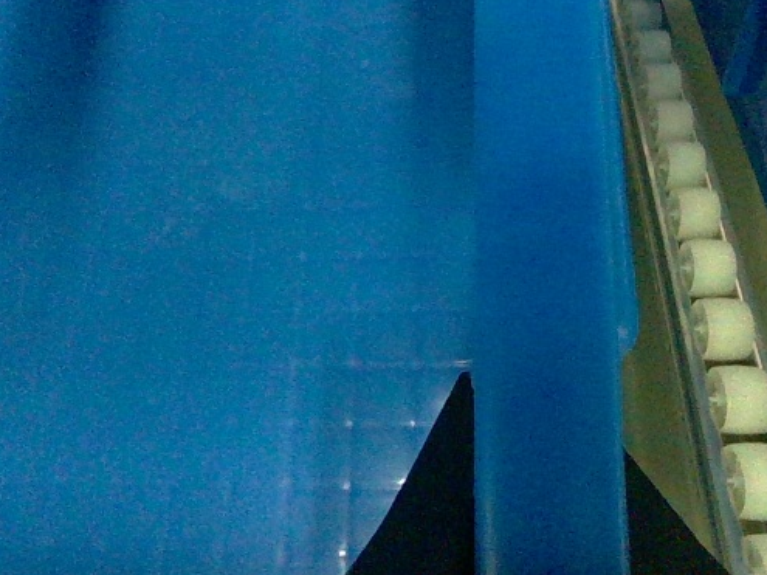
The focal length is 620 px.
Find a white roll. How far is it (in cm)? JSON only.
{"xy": [741, 391], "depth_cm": 27.5}
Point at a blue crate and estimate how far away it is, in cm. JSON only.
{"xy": [228, 205], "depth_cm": 25.8}
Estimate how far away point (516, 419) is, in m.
0.063
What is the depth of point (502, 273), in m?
0.067
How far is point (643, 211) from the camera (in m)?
0.331
